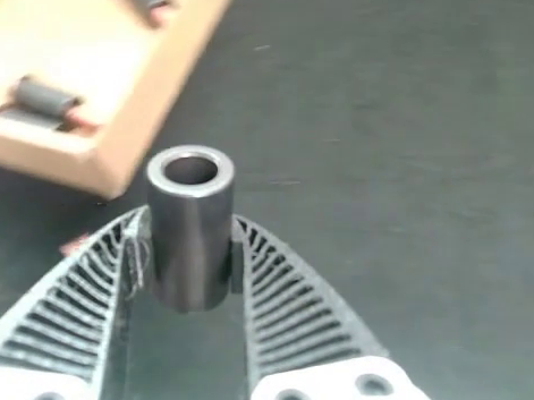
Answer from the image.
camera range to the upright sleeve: 4.3 inches
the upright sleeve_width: 0.7 inches
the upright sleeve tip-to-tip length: 1.7 inches
